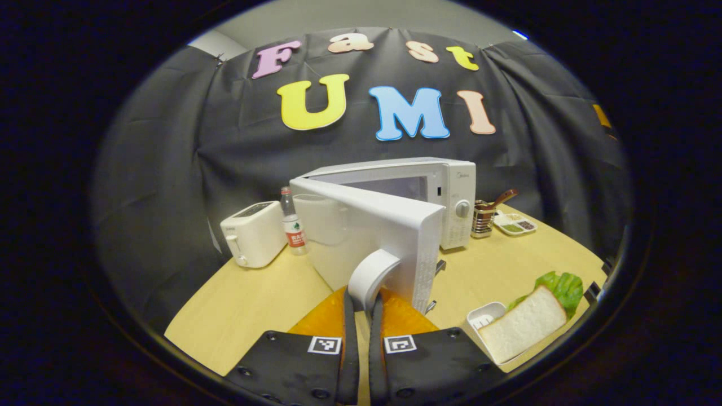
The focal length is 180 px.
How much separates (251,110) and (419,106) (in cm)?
80.6

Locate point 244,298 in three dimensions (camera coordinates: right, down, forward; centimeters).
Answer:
(-29.2, 26.0, 32.7)

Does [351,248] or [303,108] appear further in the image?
[303,108]

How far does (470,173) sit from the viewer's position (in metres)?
0.371

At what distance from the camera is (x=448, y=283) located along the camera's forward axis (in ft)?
1.118

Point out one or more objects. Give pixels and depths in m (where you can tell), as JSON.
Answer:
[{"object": "white toaster", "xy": [253, 241], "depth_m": 0.440}, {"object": "metal utensil holder", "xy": [484, 217], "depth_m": 0.470}, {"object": "white tray", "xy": [485, 316]}, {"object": "microwave oven", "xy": [434, 191], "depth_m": 0.417}, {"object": "light wooden table", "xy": [253, 305], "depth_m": 0.307}, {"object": "small bottle", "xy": [292, 229], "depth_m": 0.521}]

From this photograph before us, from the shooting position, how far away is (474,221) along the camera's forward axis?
494 mm

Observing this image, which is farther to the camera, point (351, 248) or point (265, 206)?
point (265, 206)

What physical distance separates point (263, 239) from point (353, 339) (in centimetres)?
50.3

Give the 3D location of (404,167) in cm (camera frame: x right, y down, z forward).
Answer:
(9.9, -10.1, 39.0)

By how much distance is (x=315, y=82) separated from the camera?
637mm

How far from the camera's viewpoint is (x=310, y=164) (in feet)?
2.391

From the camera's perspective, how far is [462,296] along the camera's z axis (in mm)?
287

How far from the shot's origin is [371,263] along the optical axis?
12.5 centimetres

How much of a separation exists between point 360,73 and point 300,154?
21.34 inches

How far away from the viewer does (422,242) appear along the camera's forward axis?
0.111 metres

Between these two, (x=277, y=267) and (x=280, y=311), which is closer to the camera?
(x=280, y=311)

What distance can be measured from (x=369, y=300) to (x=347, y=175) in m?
0.323
